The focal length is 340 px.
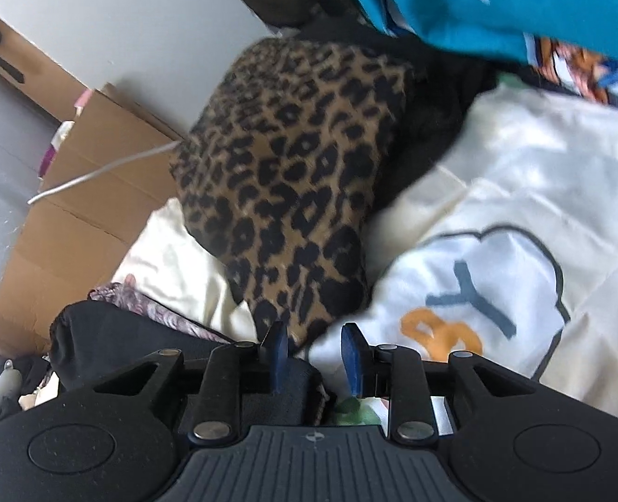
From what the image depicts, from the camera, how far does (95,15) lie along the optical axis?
0.312 m

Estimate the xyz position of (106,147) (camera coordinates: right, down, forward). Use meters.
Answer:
(-0.295, -0.149, 0.426)

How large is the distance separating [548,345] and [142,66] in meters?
0.517

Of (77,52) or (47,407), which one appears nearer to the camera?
(47,407)

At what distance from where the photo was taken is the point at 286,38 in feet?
1.125

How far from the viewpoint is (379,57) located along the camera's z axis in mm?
220

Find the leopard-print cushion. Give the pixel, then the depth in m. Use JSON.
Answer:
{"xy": [292, 183], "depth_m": 0.228}

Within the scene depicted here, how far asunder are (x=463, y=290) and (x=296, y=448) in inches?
5.58

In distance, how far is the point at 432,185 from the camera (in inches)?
8.07

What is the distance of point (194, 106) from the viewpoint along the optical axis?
0.442 meters

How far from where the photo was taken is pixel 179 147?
0.336m

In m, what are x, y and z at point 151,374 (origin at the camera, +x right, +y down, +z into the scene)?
(-0.041, 0.032, 0.079)

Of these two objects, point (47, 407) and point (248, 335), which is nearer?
point (47, 407)

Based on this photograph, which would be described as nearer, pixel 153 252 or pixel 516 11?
pixel 516 11

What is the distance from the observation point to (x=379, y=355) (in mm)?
95

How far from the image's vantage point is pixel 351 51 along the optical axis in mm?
235

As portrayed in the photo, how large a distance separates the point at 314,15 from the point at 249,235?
0.556 meters

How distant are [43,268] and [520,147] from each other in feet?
2.635
